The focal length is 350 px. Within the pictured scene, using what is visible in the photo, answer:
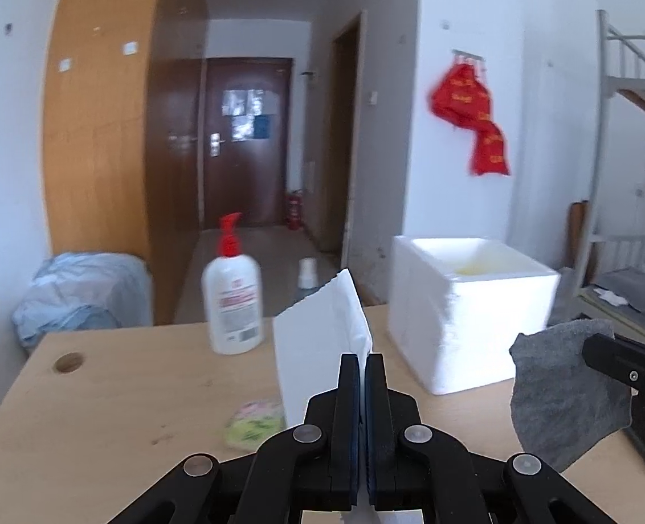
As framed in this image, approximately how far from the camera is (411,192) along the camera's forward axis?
1.69 metres

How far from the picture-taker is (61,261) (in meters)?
1.38

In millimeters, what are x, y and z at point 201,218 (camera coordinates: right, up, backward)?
(-1441, 510, -3971)

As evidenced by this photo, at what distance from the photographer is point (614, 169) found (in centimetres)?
176.1

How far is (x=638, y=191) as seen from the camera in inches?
62.75

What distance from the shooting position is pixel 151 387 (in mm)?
409

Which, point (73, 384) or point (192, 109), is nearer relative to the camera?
point (73, 384)

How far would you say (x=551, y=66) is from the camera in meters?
1.60

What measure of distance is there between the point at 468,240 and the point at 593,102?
237.2 cm

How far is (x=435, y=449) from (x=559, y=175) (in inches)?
96.73

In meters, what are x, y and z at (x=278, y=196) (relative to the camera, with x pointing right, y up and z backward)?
(-0.535, 0.778, -4.138)

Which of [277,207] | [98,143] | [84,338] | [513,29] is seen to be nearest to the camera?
[84,338]

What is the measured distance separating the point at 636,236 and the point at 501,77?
122.2 centimetres

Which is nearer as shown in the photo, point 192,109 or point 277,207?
point 192,109

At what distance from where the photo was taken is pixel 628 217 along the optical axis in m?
1.69

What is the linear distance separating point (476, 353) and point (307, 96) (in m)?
3.84

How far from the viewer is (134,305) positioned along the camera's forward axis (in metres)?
1.38

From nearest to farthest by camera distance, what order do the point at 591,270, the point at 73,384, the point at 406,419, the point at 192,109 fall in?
1. the point at 406,419
2. the point at 73,384
3. the point at 591,270
4. the point at 192,109

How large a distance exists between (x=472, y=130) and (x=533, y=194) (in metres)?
0.64

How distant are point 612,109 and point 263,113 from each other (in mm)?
3491

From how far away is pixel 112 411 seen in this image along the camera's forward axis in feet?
1.17

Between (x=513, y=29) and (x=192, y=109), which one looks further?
(x=192, y=109)

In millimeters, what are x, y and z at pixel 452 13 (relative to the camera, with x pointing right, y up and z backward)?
(630, 1304, -1389)
